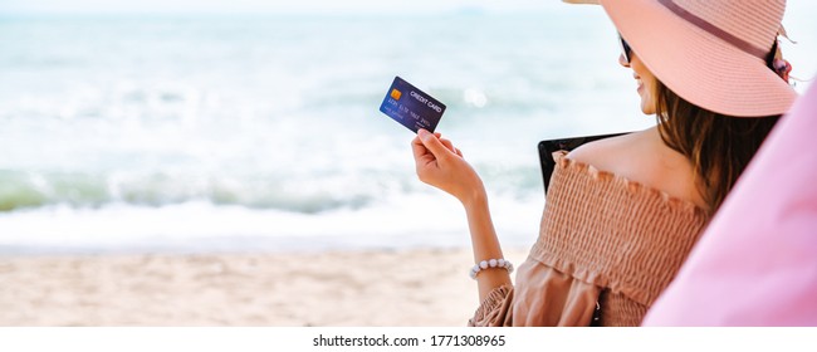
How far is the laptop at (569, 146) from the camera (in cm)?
247.7
